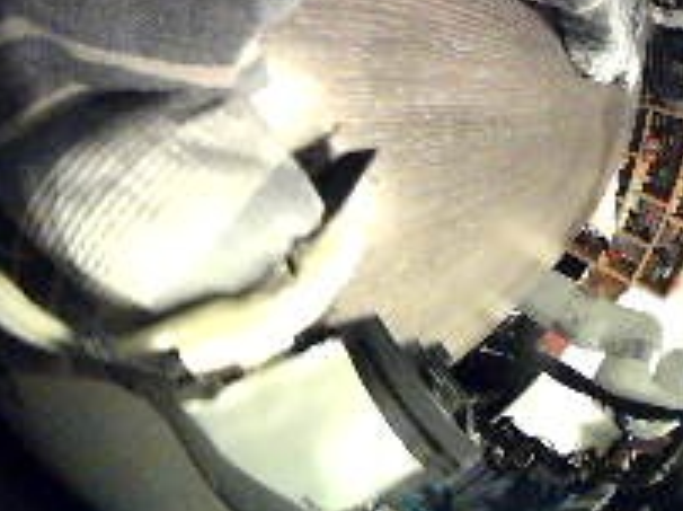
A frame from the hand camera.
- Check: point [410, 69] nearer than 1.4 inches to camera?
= No
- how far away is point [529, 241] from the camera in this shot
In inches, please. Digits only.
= 6.3
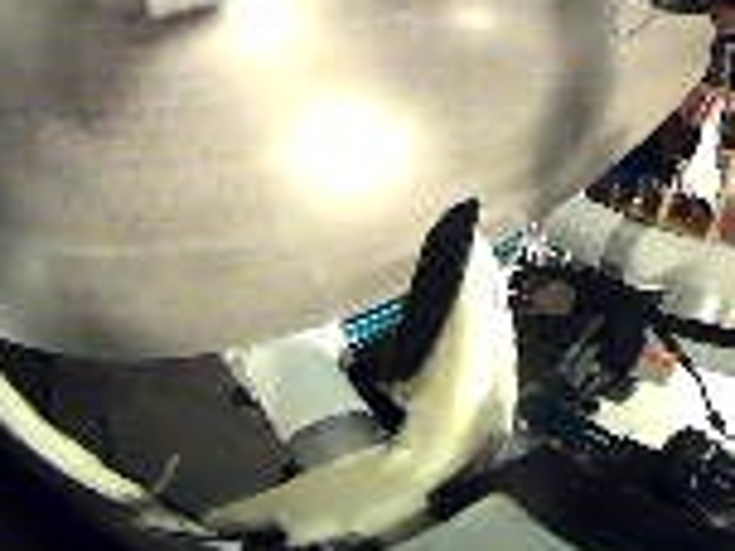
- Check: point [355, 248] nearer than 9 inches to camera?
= No
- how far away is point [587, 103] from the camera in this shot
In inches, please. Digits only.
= 13.6
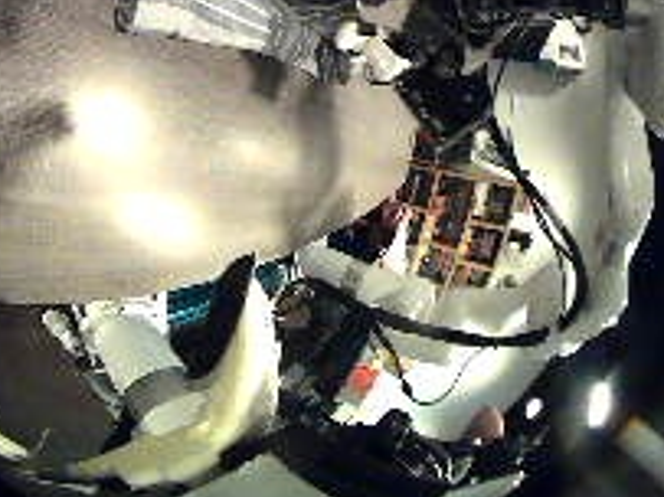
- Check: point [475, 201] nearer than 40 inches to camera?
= No
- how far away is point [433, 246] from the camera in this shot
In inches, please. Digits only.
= 101.3
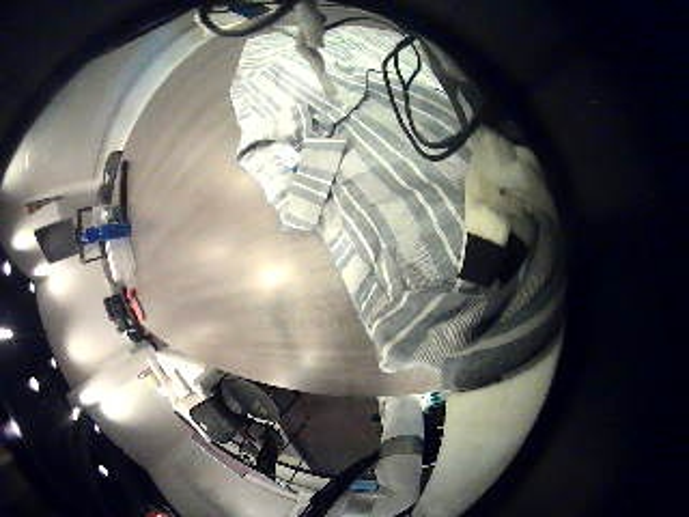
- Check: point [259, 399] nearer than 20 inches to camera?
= No
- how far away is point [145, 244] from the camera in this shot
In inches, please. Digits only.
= 18.2
